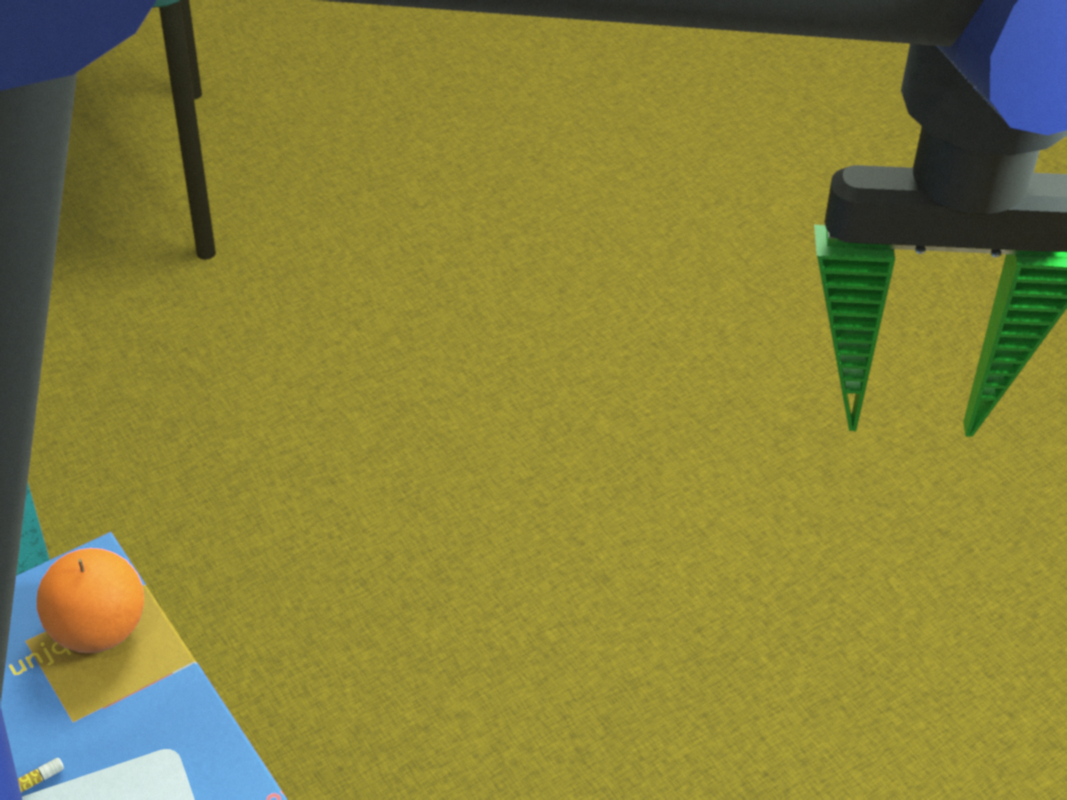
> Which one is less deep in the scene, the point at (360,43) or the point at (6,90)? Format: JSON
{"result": "point at (6,90)"}
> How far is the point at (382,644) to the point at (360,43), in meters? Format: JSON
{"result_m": 1.21}
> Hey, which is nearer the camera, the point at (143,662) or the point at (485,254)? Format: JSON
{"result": "point at (143,662)"}
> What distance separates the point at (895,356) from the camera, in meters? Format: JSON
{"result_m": 2.42}
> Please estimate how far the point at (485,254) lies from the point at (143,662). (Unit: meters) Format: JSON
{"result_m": 1.54}
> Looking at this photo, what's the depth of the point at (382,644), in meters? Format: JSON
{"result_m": 2.07}
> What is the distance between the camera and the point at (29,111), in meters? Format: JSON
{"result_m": 0.53}
